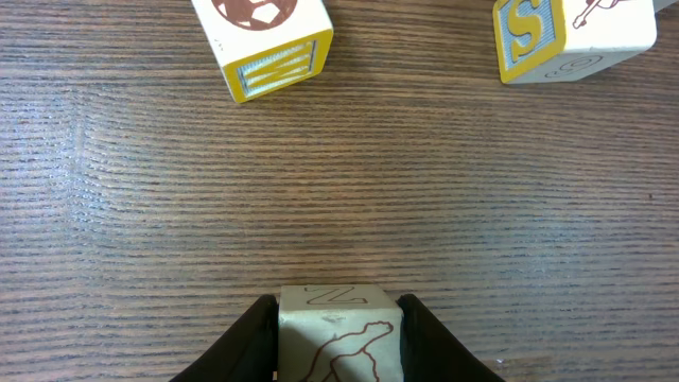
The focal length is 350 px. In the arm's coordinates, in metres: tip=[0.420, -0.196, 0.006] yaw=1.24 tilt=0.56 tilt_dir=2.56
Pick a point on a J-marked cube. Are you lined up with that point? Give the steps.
J-marked cube: pixel (337, 318)
Going straight down, the gripper lands at: (336, 313)
Gap right in the image: about -0.002 m
Gap up in the image: about 0.003 m
Image right, in the arm's axes = (cos(yaw), sin(yaw)) = (cos(1.24), sin(1.24)) = (0.325, 0.946)
Image up, in the arm's axes = (-sin(yaw), cos(yaw)) = (-0.946, 0.325)
Move = gap right * image right + gap up * image up = -0.002 * (0.325, 0.946) + 0.003 * (-0.946, 0.325) = (-0.003, -0.001) m
New position = tip + move = (0.420, -0.196) + (-0.003, -0.001) = (0.417, -0.197) m
Distance to move = sqrt((-0.003)^2 + (-0.001)^2) = 0.003 m
Lined up (within 0.02 m)? 0.003 < 0.02, so yes
